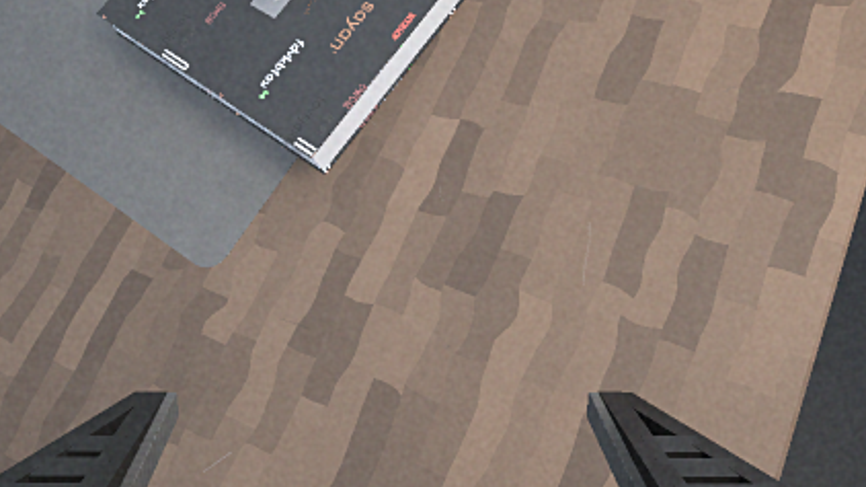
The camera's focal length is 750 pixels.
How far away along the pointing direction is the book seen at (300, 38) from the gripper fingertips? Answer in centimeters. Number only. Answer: 33.6
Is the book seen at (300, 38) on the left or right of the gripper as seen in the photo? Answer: left
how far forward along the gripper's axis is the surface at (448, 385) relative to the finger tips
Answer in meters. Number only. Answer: 0.211
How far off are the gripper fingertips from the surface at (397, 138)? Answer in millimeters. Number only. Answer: 304
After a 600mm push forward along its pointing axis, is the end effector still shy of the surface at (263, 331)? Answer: nope
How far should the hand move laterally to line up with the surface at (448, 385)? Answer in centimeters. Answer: right 3.2
